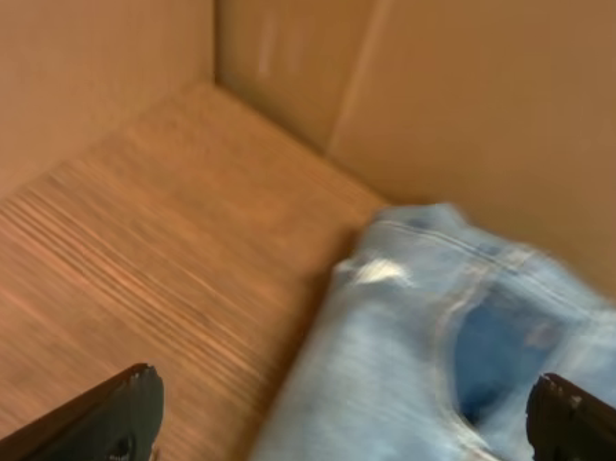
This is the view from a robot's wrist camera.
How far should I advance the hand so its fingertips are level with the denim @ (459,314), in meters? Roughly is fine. It's 0.12 m.
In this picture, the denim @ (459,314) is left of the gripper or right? That's right.
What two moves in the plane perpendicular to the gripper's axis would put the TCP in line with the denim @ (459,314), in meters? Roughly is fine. Shift 0.06 m right and 0.07 m down.
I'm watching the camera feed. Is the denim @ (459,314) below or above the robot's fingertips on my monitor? In the frame, the denim @ (459,314) is above the robot's fingertips.
